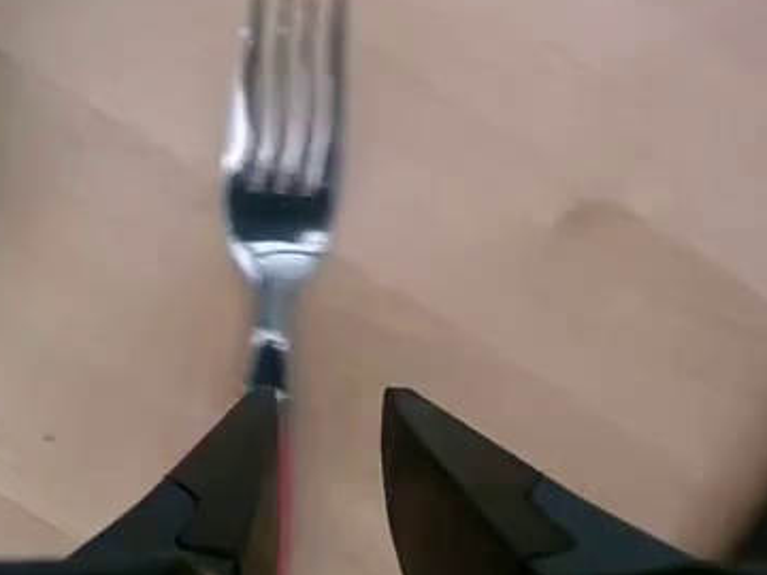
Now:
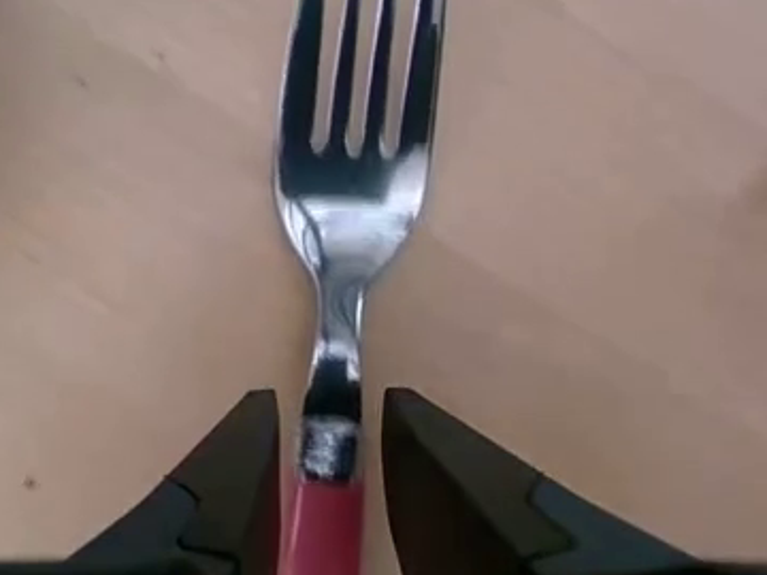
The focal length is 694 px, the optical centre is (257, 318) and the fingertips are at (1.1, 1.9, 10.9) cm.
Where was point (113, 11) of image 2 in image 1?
[99, 83]
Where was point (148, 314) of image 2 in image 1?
[129, 316]
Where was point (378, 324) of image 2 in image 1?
[299, 320]
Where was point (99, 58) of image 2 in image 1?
[88, 122]
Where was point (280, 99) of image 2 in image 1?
[222, 153]
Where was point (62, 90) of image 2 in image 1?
[61, 148]
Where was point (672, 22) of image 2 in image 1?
[500, 93]
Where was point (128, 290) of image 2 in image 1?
[113, 298]
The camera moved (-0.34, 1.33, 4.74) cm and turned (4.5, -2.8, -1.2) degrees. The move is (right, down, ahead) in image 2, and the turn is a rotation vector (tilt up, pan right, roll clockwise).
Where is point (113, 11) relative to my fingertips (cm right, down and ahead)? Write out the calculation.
Same point in image 1: (99, 83)
Lens distortion: small
Corrected for the turn = (99, 83) rotated by (-4.5, 2.8, 1.2) degrees = (142, 141)
Disparity in y = 141 − 11 = 130 px
Pixels from centre = 141 − 318 = -177 px
Depth = (focal length × move down − pixels from centre × move ahead) / disparity = (694 × 1.33 − (-177) × 4.74) / 130 = (923.02 − (-838.98)) / 130 = 1762 / 130 = 13.6 cm
Right of the camera = (x − centre x) × depth / focal length = (113 − 257) × 13.6 / 694 = -2.8 cm
Down from the camera = (y − centre y) × depth / focal length = (11 − 318) × 13.6 / 694 = -6.0 cm
Offset = (right, down, depth) − fingertips = (-2.8, -6.0, 13.6) − (1.1, 1.9, 10.9) = (-3.9, -7.9, 2.7) cm
Between the fingers? no
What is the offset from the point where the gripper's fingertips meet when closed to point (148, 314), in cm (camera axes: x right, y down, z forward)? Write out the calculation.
Same point in image 1: (129, 316)
Lens distortion: small
Corrected for the turn = (129, 316) rotated by (-4.5, 2.8, 1.2) degrees = (163, 368)
Disparity in y = 368 − 314 = 54 px
Pixels from centre = 368 − 318 = 50 px
Depth = (focal length × move down − pixels from centre × move ahead) / disparity = (694 × 1.33 − 50 × 4.74) / 54 = (923.02 − 237) / 54 = 686.02 / 54 = 12.7 cm
Right of the camera = (x − centre x) × depth / focal length = (148 − 257) × 12.7 / 694 = -2.0 cm
Down from the camera = (y − centre y) × depth / focal length = (314 − 318) × 12.7 / 694 = -0.1 cm
Offset = (right, down, depth) − fingertips = (-2.0, -0.1, 12.7) − (1.1, 1.9, 10.9) = (-3.1, -2.0, 1.8) cm
Between the fingers? no
